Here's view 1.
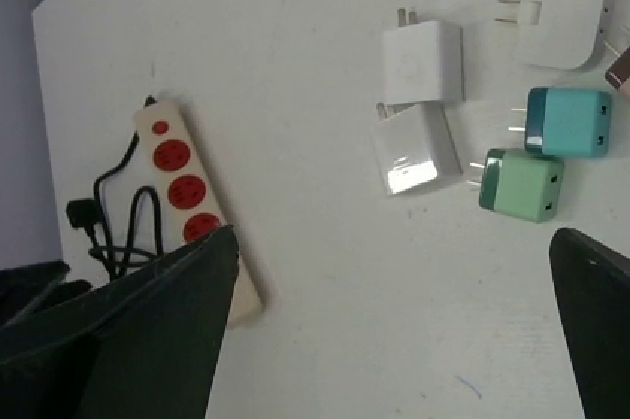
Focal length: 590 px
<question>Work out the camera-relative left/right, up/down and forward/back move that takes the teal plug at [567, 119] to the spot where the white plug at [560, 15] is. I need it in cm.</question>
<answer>0.1 to the left / 6.5 up / 1.1 forward</answer>
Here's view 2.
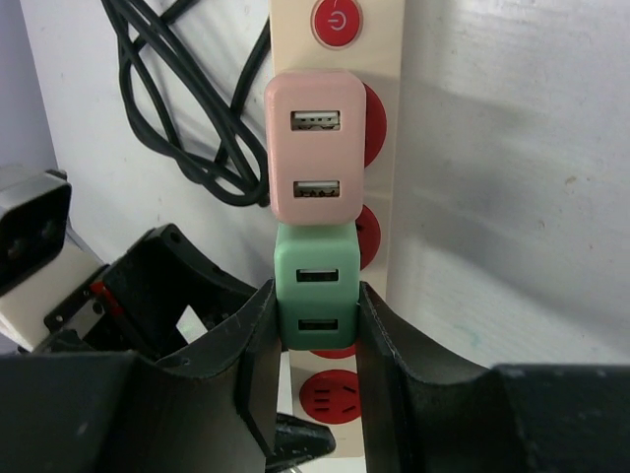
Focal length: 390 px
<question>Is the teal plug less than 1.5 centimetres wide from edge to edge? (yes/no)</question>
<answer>No.</answer>
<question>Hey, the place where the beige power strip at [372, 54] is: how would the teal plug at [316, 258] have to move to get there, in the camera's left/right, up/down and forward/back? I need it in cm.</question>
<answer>1.8 to the right / 6.7 up / 0.9 forward</answer>
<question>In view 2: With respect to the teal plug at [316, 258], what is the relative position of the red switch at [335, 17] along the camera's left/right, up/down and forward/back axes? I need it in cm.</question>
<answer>0.6 to the right / 7.7 up / 0.5 forward</answer>
